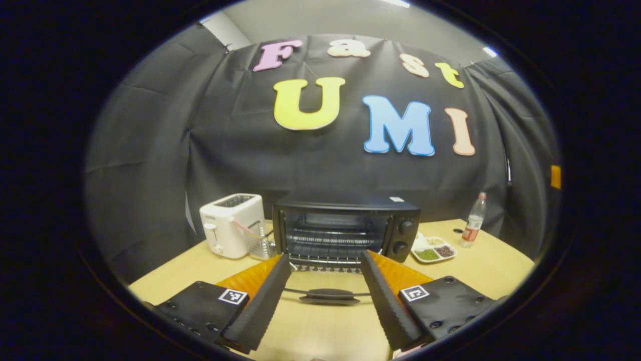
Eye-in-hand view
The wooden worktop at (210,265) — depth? 33.0 cm
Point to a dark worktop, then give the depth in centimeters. The camera can't see the dark worktop from here.
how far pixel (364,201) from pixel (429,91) 83.3 cm
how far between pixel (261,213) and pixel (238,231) 15.1 cm
